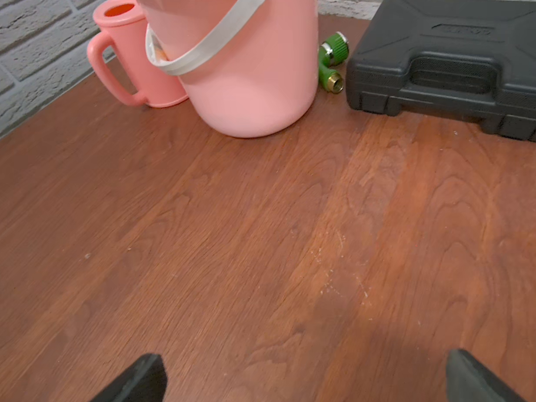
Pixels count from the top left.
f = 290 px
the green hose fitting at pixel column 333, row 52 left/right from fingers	Right: 33 mm
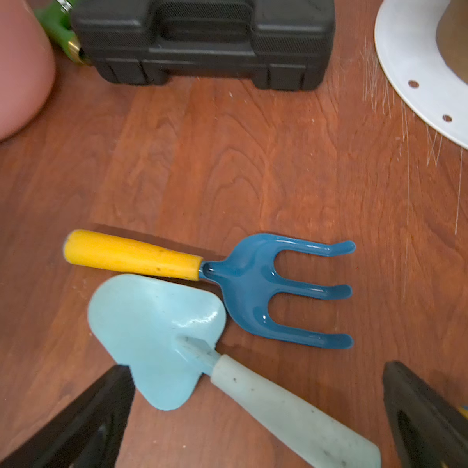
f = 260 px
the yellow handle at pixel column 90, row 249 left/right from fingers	Left: 127 mm
